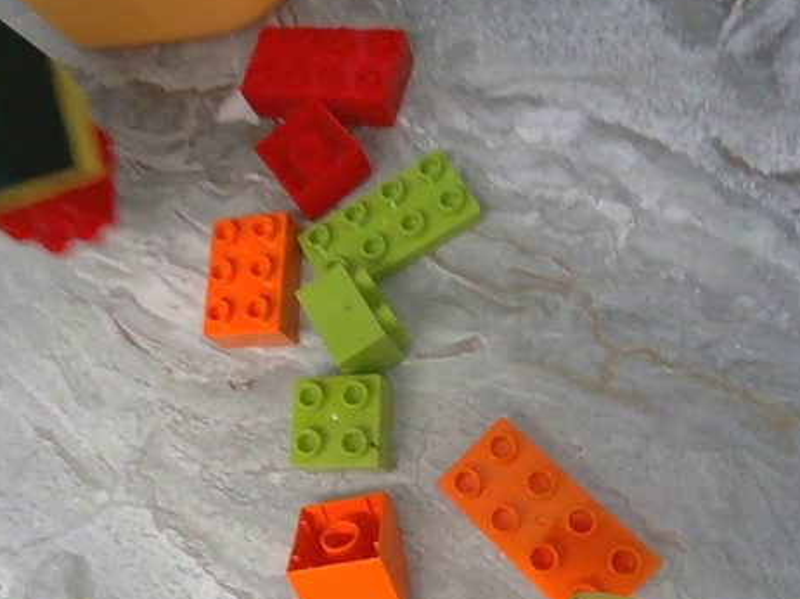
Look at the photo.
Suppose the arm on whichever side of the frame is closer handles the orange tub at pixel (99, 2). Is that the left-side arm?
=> yes
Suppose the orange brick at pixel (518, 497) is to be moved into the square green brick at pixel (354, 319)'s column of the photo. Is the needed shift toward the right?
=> no
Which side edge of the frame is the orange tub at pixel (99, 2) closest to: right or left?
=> left
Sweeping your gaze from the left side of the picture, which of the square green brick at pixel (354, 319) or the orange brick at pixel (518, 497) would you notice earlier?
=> the square green brick
